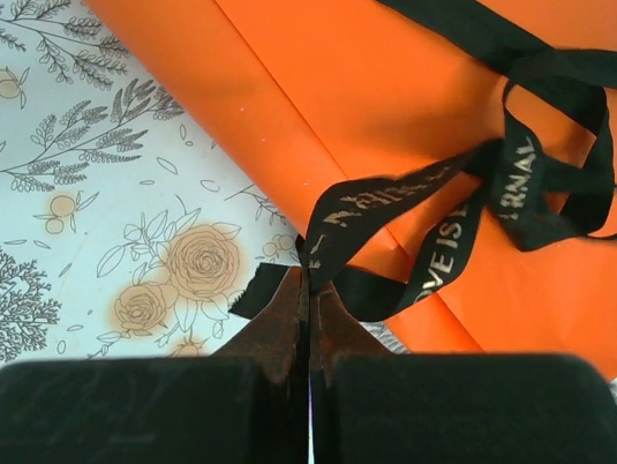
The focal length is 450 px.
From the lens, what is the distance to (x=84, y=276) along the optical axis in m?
0.238

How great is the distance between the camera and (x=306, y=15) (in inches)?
7.42

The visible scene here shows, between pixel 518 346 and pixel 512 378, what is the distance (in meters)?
0.270

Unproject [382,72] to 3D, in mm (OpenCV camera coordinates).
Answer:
(34, -74, 207)

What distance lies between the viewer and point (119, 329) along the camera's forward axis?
0.812 feet

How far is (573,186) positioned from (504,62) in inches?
3.07

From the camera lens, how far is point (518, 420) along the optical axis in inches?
1.20

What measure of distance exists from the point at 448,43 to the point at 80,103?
185 mm

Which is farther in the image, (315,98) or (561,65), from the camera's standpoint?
(561,65)

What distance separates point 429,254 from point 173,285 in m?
0.139

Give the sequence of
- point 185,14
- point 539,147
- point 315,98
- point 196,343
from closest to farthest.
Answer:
point 185,14 → point 315,98 → point 539,147 → point 196,343

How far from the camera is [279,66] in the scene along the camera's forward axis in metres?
0.187

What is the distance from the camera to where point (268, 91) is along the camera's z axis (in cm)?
18.8

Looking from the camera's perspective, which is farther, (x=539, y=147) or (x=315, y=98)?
(x=539, y=147)

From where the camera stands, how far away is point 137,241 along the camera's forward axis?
243 mm

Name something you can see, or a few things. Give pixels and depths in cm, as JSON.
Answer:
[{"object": "ribbon", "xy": [449, 249], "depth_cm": 21.4}]

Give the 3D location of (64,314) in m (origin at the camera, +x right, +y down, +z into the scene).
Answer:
(-0.130, 0.044, 0.238)

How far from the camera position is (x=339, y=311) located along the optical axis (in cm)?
10.7
